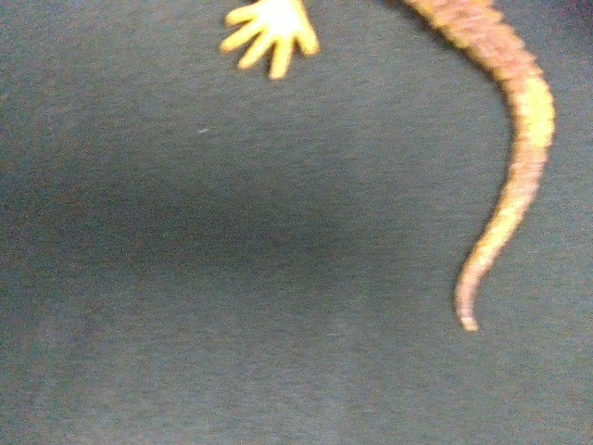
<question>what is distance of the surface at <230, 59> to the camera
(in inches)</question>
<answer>7.2in or so.</answer>
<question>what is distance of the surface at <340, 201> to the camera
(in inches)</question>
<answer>7.2in or so.</answer>
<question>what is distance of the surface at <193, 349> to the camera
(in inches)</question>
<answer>7.3in or so.</answer>
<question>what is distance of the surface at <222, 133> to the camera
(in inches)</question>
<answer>7.2in or so.</answer>
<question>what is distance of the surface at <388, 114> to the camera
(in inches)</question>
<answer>7.1in or so.</answer>
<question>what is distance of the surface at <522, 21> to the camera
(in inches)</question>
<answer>7.1in or so.</answer>
